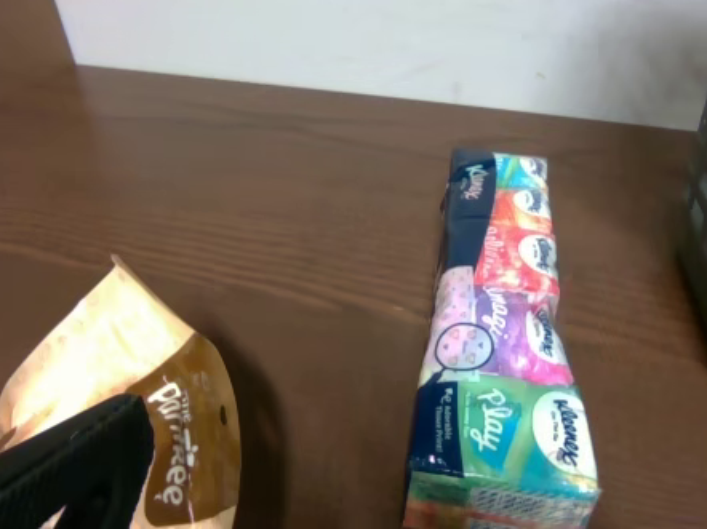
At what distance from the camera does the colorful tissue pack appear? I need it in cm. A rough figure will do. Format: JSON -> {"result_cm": 20}
